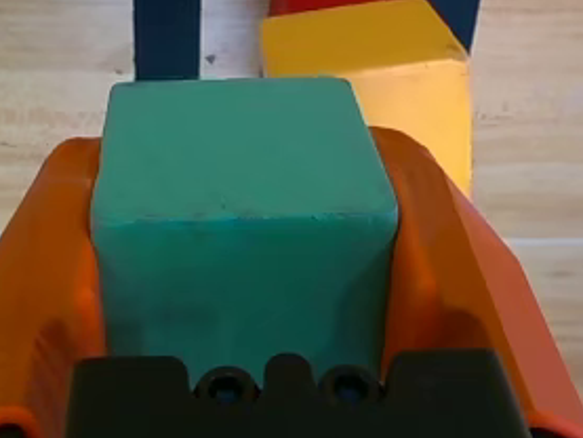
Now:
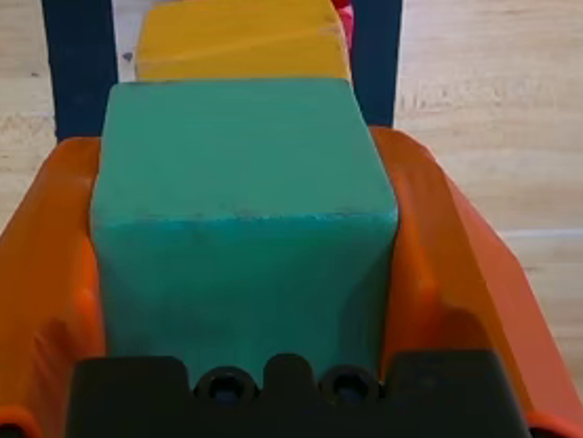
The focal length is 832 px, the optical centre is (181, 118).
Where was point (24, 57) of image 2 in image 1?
[110, 54]
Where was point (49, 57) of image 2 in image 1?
[135, 55]
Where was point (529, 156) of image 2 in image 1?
[577, 170]
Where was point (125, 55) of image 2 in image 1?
[208, 57]
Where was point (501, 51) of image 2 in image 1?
[563, 72]
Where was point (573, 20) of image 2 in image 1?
out of view
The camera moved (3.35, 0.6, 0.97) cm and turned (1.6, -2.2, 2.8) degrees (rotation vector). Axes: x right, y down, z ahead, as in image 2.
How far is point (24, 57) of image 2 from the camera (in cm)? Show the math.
Same point in image 1: (110, 54)
Lens distortion: small
With the camera's turn undone = (110, 54) rotated by (-1.6, 2.2, -2.8) degrees = (140, 80)
Disparity in x = 140 - 24 = 116 px
Pixels from centre = 140 - 181 = -41 px
Depth = (focal length × move right - pixels from centre × move ahead) / disparity = (832 × 3.35 - (-41) × 0.97) / 116 = (2787.2 - (-39.77)) / 116 = 2826.97 / 116 = 24.4 cm
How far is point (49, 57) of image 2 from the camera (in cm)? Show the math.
Same point in image 1: (135, 55)
Lens distortion: small
With the camera's turn undone = (135, 55) rotated by (-1.6, 2.2, -2.8) degrees = (165, 80)
Disparity in x = 165 - 49 = 116 px
Pixels from centre = 165 - 181 = -16 px
Depth = (focal length × move right - pixels from centre × move ahead) / disparity = (832 × 3.35 - (-16) × 0.97) / 116 = (2787.2 - (-15.52)) / 116 = 2802.72 / 116 = 24.2 cm
